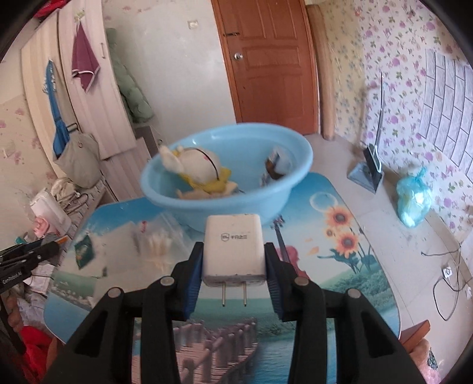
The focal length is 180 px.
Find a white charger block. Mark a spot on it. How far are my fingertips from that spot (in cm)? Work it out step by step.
Where the fingertips would meet: pixel (235, 249), depth ≈ 12.9 cm
White charger block: pixel (233, 244), depth ≈ 10.8 cm
Forward = object depth - fingertip depth = 10.8 - 12.9 = -2.1 cm
Right of the fingertips ≈ -0.1 cm
Down from the fingertips ≈ -0.9 cm
Total distance = sqrt(forward^2 + right^2 + down^2) = sqrt((-2.1)^2 + (-0.1)^2 + (-0.9)^2) = 2.3 cm
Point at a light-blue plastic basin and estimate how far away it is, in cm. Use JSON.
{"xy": [242, 147], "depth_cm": 34.1}
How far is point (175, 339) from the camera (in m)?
0.142
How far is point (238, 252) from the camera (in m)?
0.104
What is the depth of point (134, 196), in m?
1.088
